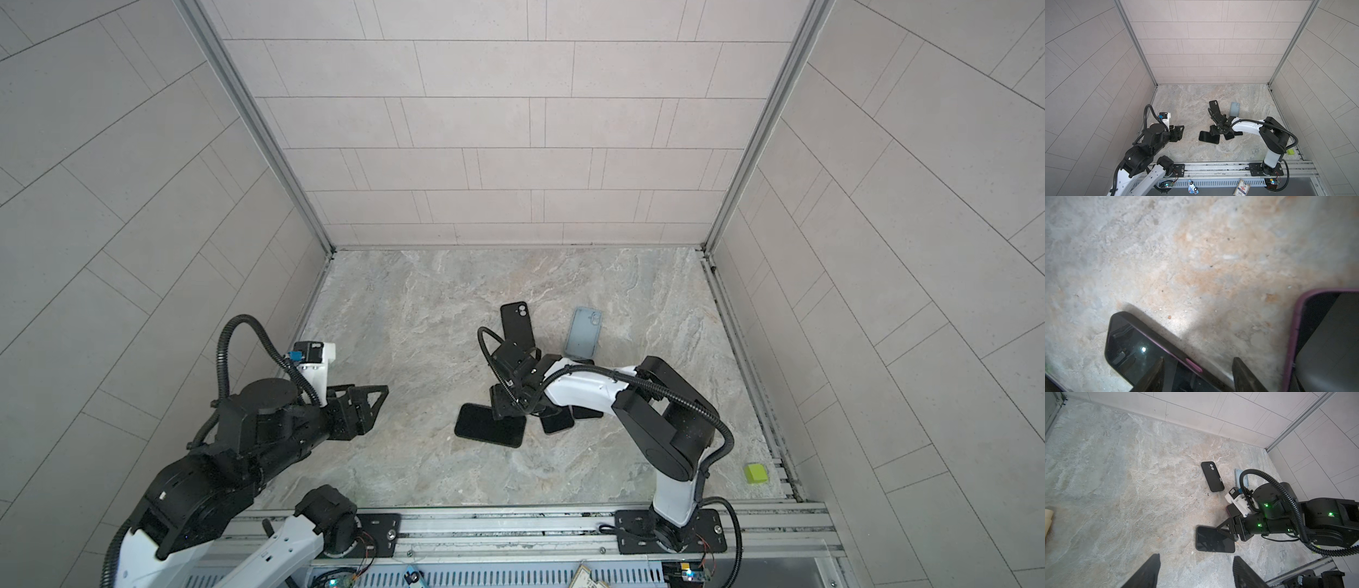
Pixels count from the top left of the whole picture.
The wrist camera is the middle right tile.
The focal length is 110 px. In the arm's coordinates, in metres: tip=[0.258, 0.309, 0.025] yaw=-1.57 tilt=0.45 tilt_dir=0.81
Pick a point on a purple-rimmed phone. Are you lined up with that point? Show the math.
Purple-rimmed phone: at (1317, 340)
Going straight down, the gripper lands at: (1199, 356)
Error right in the picture ≈ 0.077 m
Error up in the picture ≈ 0.033 m
Picture right, in the arm's axes = (cos(yaw), sin(yaw)) = (cos(-1.57), sin(-1.57)) = (0.001, -1.000)
Picture up, in the arm's axes = (-sin(yaw), cos(yaw)) = (1.000, 0.001)
Move = error right × picture right + error up × picture up = 0.077 × (0.001, -1.000) + 0.033 × (1.000, 0.001) = (0.033, -0.077) m
New position = tip + move = (0.258, 0.309) + (0.033, -0.077) = (0.291, 0.232) m
Length of the move = √(0.033² + (-0.077)²) = 0.084 m
Lined up (within 0.02 m)? 0.084 ≥ 0.02, so no
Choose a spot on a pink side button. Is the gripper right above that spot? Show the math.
Pink side button: at (1193, 364)
Going straight down, the gripper lands at: (1199, 356)
Error right in the picture ≈ -0.004 m
Error up in the picture ≈ -0.005 m
Picture right, in the arm's axes = (cos(yaw), sin(yaw)) = (cos(-1.57), sin(-1.57)) = (0.001, -1.000)
Picture up, in the arm's axes = (-sin(yaw), cos(yaw)) = (1.000, 0.001)
Move = error right × picture right + error up × picture up = -0.004 × (0.001, -1.000) + (-0.005) × (1.000, 0.001) = (-0.005, 0.004) m
New position = tip + move = (0.258, 0.309) + (-0.005, 0.004) = (0.253, 0.313) m
Length of the move = √((-0.005)² + 0.004²) = 0.006 m
Lined up (within 0.02 m)? 0.006 < 0.02, so yes
